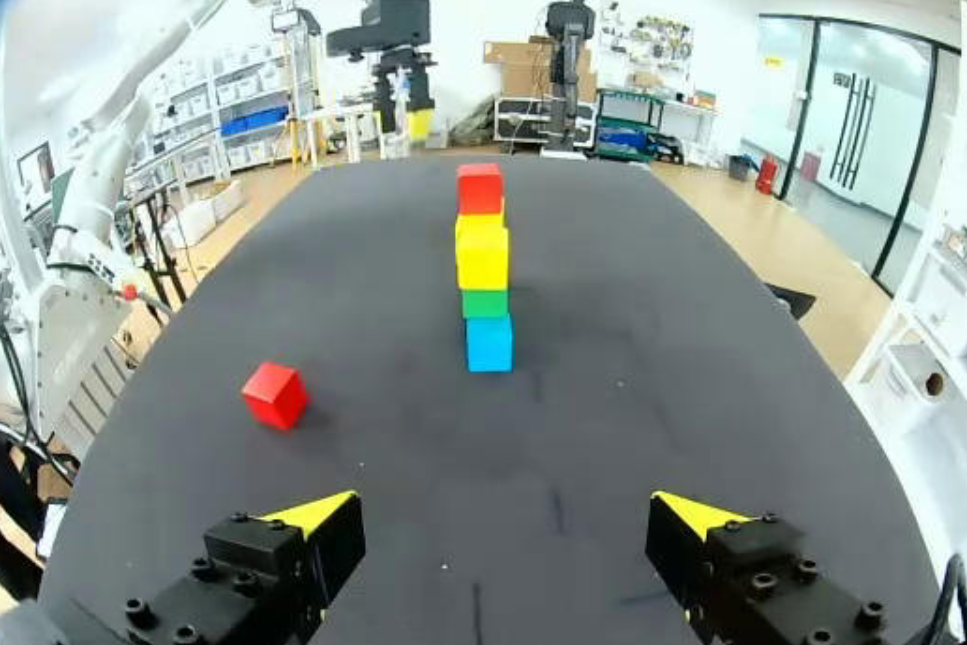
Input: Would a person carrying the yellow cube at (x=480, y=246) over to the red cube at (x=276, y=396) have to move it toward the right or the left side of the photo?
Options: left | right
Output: left
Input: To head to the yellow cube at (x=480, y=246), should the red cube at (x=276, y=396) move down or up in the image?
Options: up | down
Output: up
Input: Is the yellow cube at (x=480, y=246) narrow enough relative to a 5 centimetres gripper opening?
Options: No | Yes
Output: Yes
